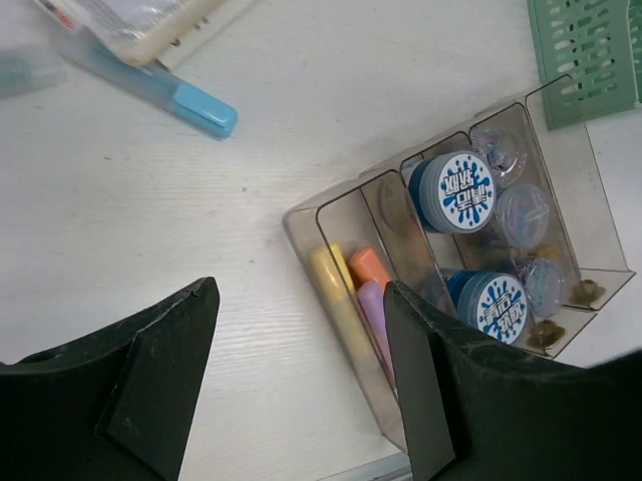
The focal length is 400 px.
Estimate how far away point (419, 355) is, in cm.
9.7
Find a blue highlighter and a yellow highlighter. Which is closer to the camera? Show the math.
Blue highlighter: at (150, 82), depth ~ 26.7 cm
Yellow highlighter: at (355, 340), depth ~ 32.8 cm
Comparison: 26.7 < 32.8
Closer: blue highlighter
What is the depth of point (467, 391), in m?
0.067
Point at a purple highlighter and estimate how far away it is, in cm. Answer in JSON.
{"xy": [368, 295], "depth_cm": 31.3}
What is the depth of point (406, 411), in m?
0.112
